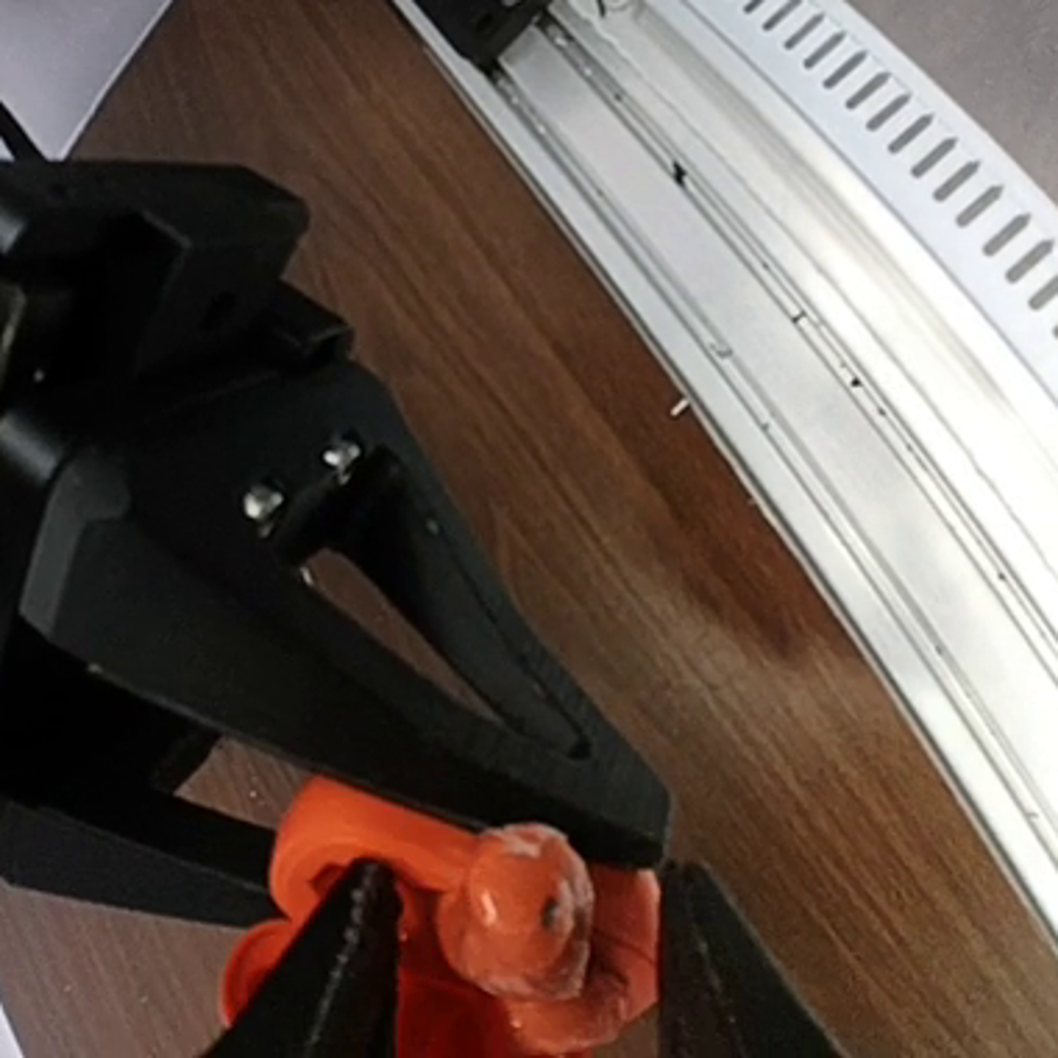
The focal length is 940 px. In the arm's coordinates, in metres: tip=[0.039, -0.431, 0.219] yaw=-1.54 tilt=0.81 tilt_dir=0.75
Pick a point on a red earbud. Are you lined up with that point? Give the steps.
Red earbud: pixel (522, 911)
Where the gripper would land, going straight down: (526, 904)
Gap right in the picture ≈ 0.006 m
Gap up in the picture ≈ 0.003 m
Picture right, in the arm's axes = (cos(yaw), sin(yaw)) = (cos(-1.54), sin(-1.54)) = (0.031, -1.000)
Picture up, in the arm's axes = (-sin(yaw), cos(yaw)) = (1.000, 0.031)
Move = gap right × picture right + gap up × picture up = 0.006 × (0.031, -1.000) + 0.003 × (1.000, 0.031) = (0.003, -0.006) m
Goal = tip + move = (0.039, -0.431) + (0.003, -0.006) = (0.042, -0.437) m
Length of the move = √(0.003² + (-0.006)²) = 0.007 m
Lined up (within 0.02 m)? 0.007 < 0.02, so yes
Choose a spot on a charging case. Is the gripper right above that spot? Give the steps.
Charging case: pixel (332, 833)
Where the gripper would land, going straight down: (526, 904)
Gap right in the picture ≈ -0.017 m
Gap up in the picture ≈ 0.008 m
Picture right, in the arm's axes = (cos(yaw), sin(yaw)) = (cos(-1.54), sin(-1.54)) = (0.031, -1.000)
Picture up, in the arm's axes = (-sin(yaw), cos(yaw)) = (1.000, 0.031)
Move = gap right × picture right + gap up × picture up = -0.017 × (0.031, -1.000) + 0.008 × (1.000, 0.031) = (0.007, 0.017) m
Goal = tip + move = (0.039, -0.431) + (0.007, 0.017) = (0.046, -0.414) m
Length of the move = √(0.007² + 0.017²) = 0.018 m
Lined up (within 0.02 m)? 0.018 < 0.02, so yes
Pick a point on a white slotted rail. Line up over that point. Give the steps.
White slotted rail: pixel (1009, 240)
Where the gripper would land, going straight down: (526, 904)
Gap right in the picture ≈ 0.040 m
Gap up in the picture ≈ 0.130 m
Picture right, in the arm's axes = (cos(yaw), sin(yaw)) = (cos(-1.54), sin(-1.54)) = (0.031, -1.000)
Picture up, in the arm's axes = (-sin(yaw), cos(yaw)) = (1.000, 0.031)
Move = gap right × picture right + gap up × picture up = 0.040 × (0.031, -1.000) + 0.130 × (1.000, 0.031) = (0.131, -0.036) m
Goal = tip + move = (0.039, -0.431) + (0.131, -0.036) = (0.170, -0.467) m
Length of the move = √(0.131² + (-0.036)²) = 0.136 m
Lined up to begin with (within 0.02 m)? 0.136 ≥ 0.02, so no
